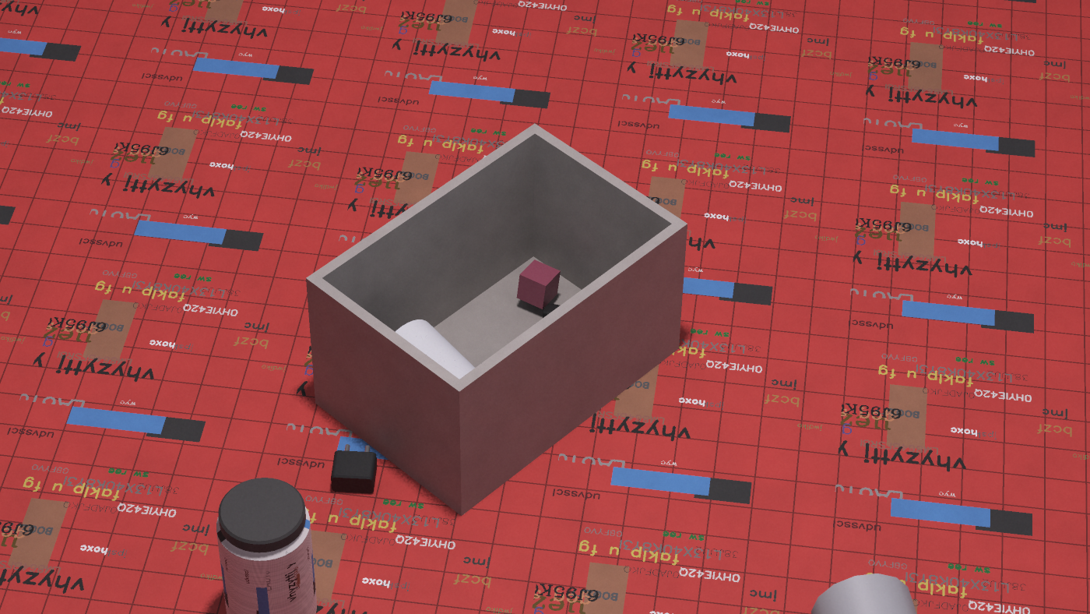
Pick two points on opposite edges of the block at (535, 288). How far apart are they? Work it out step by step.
Real size ≈ 4.2 cm
Edges: (529, 303), (546, 265)
Apparent size = √((546 − 529)² + (303 − 265)²) = 42 px
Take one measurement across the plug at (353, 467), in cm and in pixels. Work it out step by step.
Real size ≈ 4.0 cm
Edges: (333, 467), (376, 469)
Apparent size = √((376 − 333)² + (469 − 467)²) = 43 px
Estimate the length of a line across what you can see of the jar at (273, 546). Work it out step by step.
Real size ≈ 8.0 cm
Edges: (219, 551), (312, 543)
Apparent size = √((312 − 219)² + (551 − 543)²) = 93 px
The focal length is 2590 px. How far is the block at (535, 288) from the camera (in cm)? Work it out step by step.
Distance from the camera = focal length × real size / apparent size = 2590 × 4.2 / 42 = 259.0 cm
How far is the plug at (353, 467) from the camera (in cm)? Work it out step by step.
Distance from the camera = focal length × real size / apparent size = 2590 × 4.0 / 43 = 240.9 cm
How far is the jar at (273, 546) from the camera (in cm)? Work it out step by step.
Distance from the camera = focal length × real size / apparent size = 2590 × 8.0 / 93 = 222.8 cm
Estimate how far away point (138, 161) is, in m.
2.73
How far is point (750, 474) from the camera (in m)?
2.44
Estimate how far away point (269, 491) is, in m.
2.23
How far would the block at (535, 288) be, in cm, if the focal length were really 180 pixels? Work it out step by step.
Distance from the camera = focal length × real size / apparent size = 180 × 4.2 / 42 = 18.0 cm
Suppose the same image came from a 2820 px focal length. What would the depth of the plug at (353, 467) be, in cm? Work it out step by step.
Distance from the camera = focal length × real size / apparent size = 2820 × 4.0 / 43 = 262.3 cm
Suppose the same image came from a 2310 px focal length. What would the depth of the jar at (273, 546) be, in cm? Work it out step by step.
Distance from the camera = focal length × real size / apparent size = 2310 × 8.0 / 93 = 198.7 cm
